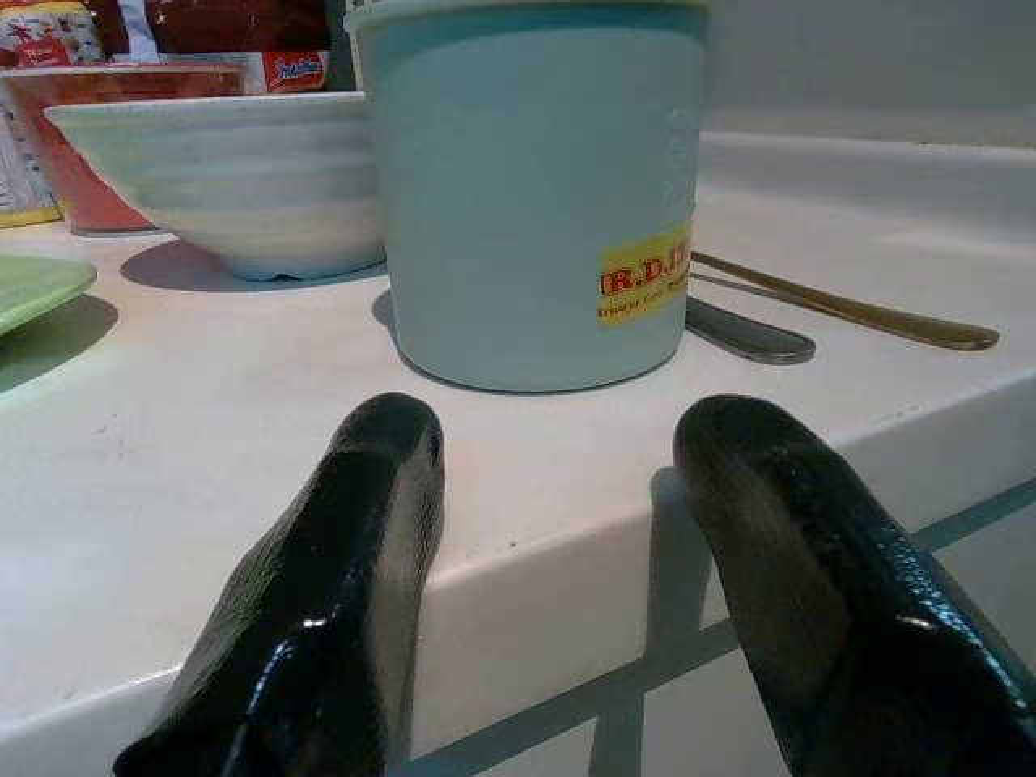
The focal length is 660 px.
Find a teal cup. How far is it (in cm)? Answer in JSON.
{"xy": [538, 122], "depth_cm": 12.9}
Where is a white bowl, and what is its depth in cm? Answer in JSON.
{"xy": [261, 178], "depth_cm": 22.0}
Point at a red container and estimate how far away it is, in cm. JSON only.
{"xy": [94, 211], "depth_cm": 37.5}
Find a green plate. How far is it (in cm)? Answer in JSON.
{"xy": [55, 287], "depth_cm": 20.1}
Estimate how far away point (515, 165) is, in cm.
13.3
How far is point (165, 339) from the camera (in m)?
0.209
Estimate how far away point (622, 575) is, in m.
0.115
